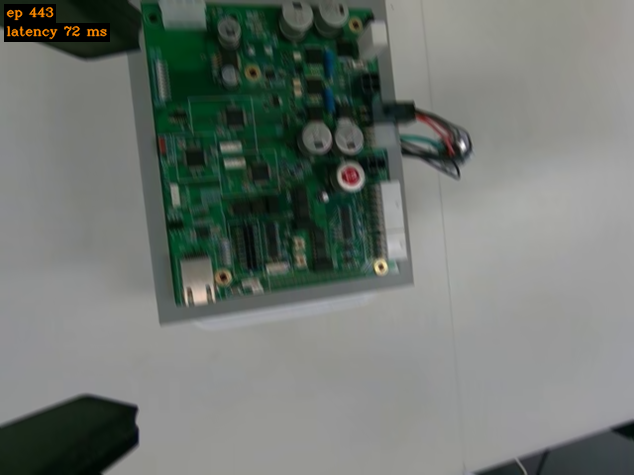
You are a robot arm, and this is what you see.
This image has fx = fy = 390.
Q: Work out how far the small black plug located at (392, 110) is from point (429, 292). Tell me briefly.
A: Around 24.3 cm.
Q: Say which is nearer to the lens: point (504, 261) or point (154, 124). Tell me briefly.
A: The nearer one is point (154, 124).
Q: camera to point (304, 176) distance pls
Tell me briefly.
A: Estimated at 24.2 cm.
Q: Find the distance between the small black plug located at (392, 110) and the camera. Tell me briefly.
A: Somewhere near 24.1 cm.
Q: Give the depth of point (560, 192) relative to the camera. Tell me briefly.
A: I'd say 47.9 cm.
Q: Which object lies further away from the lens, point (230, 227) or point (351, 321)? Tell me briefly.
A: Point (351, 321), I'd say.
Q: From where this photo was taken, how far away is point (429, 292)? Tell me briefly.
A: I'd say 42.3 cm.
